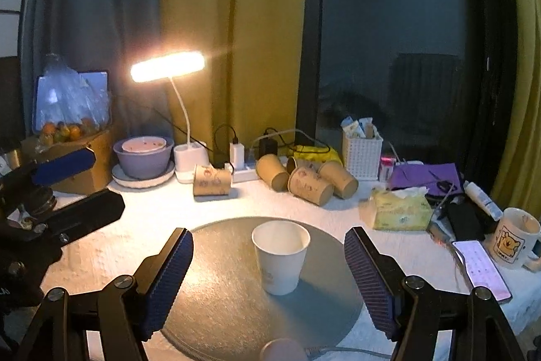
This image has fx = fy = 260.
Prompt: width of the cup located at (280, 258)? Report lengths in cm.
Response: 6 cm.

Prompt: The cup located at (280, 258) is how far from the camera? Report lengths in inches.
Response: 11 in.

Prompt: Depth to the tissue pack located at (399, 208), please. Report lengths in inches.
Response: 17 in.

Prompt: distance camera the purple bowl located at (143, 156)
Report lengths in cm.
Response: 56 cm.

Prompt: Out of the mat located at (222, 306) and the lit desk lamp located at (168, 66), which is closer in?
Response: The mat.

